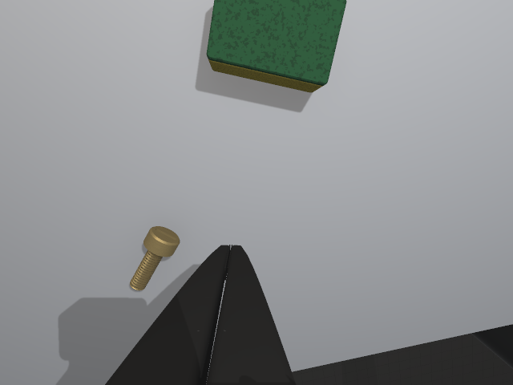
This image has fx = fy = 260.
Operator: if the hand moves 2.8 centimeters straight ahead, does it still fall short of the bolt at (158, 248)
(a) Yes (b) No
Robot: a
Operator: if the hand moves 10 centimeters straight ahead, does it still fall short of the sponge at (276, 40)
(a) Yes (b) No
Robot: b
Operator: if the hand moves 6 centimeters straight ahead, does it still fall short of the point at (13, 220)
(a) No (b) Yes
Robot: b
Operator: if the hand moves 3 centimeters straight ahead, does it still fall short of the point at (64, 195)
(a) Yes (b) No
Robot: a
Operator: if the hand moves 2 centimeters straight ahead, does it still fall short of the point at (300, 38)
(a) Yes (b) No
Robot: a
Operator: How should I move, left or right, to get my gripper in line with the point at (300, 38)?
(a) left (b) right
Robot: b
